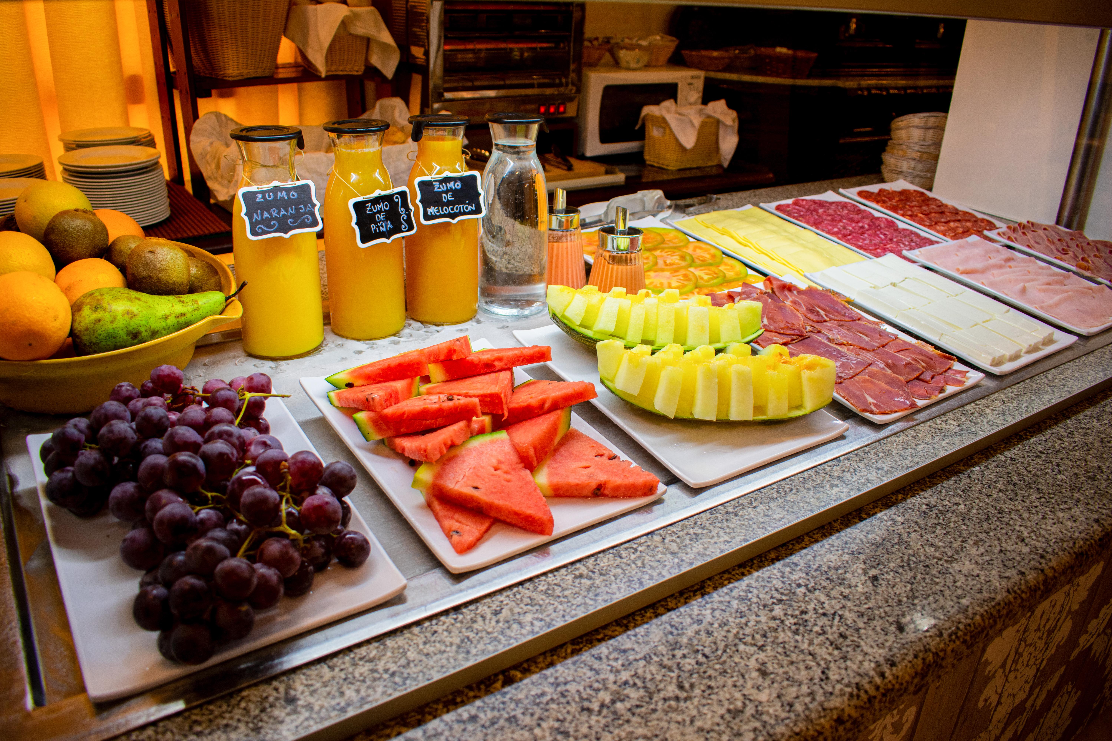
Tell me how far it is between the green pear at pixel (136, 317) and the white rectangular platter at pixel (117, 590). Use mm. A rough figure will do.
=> 269
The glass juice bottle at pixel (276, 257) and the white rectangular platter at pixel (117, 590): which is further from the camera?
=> glass juice bottle
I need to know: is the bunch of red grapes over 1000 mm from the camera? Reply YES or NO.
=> NO
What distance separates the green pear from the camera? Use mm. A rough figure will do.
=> 885
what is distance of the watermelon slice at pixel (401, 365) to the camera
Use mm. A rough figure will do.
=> 934
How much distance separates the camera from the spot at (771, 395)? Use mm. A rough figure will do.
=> 941
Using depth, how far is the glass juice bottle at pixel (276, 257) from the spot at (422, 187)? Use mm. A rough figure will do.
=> 170
